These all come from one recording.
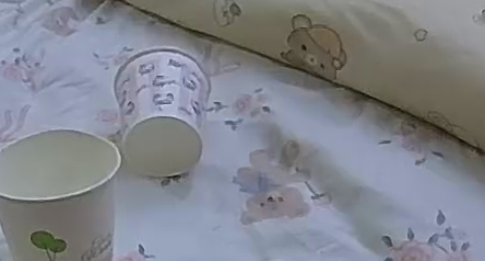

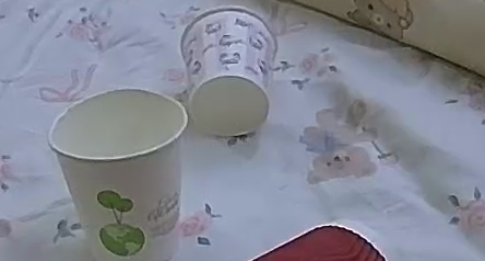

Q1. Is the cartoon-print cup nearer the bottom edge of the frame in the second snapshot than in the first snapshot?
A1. no

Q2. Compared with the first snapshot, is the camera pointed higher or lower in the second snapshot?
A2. lower

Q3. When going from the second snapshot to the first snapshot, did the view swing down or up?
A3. up

